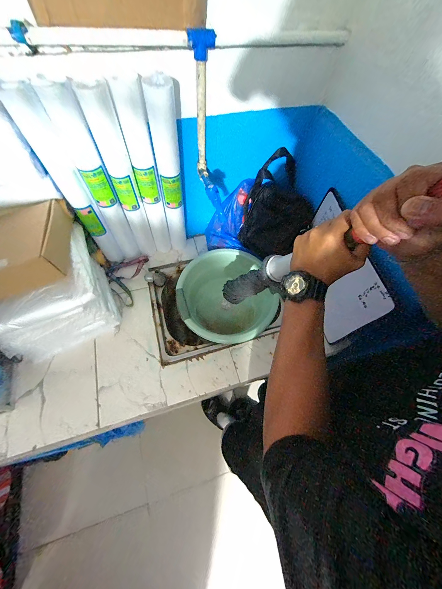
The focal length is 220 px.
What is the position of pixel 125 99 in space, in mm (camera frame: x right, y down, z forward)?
(-192, -392, 442)

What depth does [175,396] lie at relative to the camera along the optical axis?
24.82 inches

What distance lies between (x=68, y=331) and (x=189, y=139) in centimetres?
61.7

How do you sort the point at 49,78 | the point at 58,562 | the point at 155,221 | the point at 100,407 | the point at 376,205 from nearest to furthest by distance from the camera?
the point at 376,205
the point at 49,78
the point at 100,407
the point at 155,221
the point at 58,562

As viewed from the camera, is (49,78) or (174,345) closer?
(49,78)

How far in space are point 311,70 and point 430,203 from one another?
62.2cm

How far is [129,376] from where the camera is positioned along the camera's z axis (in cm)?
65.1

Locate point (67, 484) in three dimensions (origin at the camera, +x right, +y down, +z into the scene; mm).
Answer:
(-879, 1086, 1256)

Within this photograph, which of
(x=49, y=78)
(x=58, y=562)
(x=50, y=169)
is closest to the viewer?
(x=49, y=78)

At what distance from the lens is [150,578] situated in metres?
1.06

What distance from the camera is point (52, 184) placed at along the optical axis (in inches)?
21.43

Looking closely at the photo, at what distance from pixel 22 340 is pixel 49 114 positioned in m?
0.50

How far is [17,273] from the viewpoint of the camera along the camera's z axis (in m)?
0.46

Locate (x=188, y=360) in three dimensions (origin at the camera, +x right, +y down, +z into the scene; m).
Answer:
(-0.101, 0.202, 0.677)

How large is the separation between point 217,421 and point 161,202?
3.842 ft

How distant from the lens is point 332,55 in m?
0.54

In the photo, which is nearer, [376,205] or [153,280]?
[376,205]

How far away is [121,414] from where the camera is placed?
60.2 cm

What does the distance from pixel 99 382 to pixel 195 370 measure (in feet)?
0.90

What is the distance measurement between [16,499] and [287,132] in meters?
1.97

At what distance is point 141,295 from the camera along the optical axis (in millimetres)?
768

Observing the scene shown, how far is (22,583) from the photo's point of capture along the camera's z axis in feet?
3.01

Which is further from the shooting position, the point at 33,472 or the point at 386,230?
the point at 33,472
